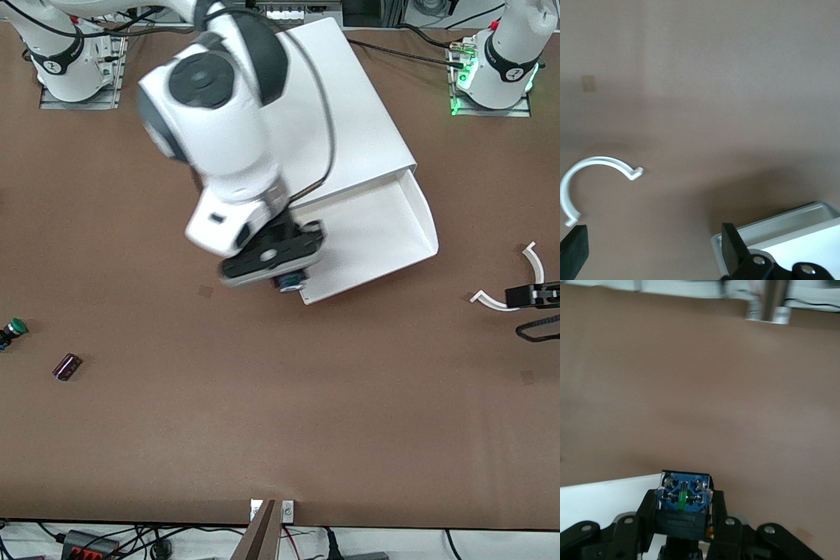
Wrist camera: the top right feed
### Determine whether the white curved clip at column 572, row 171 is within 61 centimetres of the end-effector fingertips. Answer yes or no.
Yes.

